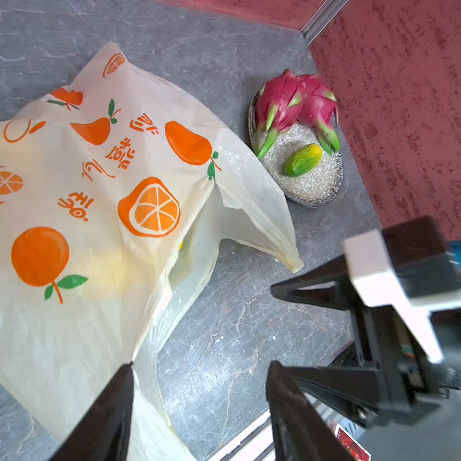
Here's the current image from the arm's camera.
(1) To get my fingers lined up with the plastic bag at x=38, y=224, which way and how far do I move sideways? Use centimetres.
Solution: 12.8 cm left
(2) In the direction the gripper is pointing, how far off is the plastic bag? Use centimetres.
Solution: 12.2 cm
